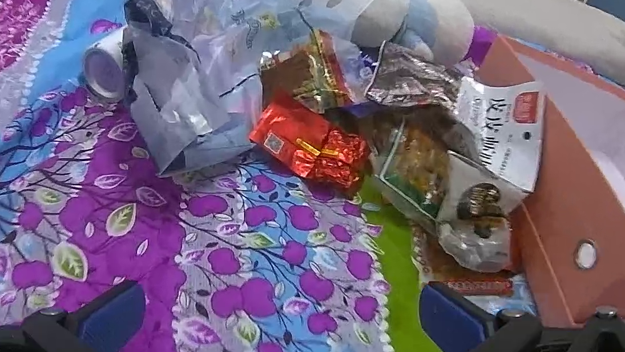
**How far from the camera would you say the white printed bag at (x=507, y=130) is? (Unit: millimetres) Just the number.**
368

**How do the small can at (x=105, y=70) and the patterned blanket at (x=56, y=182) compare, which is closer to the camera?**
patterned blanket

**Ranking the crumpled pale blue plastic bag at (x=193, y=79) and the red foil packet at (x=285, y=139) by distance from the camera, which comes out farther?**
red foil packet

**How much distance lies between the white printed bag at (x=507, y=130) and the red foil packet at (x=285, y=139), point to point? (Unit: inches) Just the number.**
8.4

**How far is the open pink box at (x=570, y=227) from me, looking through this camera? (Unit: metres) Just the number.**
0.296

